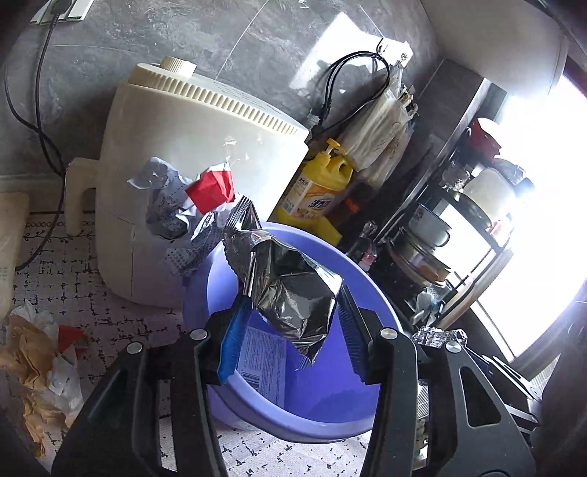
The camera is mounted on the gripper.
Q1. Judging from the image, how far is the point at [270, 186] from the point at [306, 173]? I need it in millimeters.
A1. 325

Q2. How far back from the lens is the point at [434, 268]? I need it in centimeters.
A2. 51.6

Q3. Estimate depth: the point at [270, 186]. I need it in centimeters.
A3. 20.0

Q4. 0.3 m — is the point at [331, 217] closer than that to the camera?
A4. No.

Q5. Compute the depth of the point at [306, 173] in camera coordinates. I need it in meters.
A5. 0.506

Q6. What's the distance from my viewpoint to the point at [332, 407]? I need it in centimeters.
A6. 16.2

